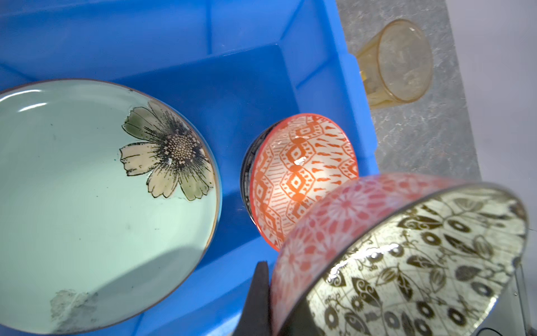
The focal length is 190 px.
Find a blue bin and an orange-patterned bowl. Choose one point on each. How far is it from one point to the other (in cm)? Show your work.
Blue bin: at (245, 63), depth ≈ 23.8 cm
Orange-patterned bowl: at (303, 156), depth ≈ 20.7 cm
Gap in the image plane ≈ 13.0 cm
Depth gap = 23.8 - 20.7 = 3.1 cm
Straight-line distance = √(gap in the image plane² + depth gap²) = √(13.0² + 3.1²) = 13.4 cm
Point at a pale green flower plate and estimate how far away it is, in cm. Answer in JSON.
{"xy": [110, 191], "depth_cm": 17.5}
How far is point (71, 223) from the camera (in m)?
0.17
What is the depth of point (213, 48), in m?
0.21
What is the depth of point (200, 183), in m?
0.19
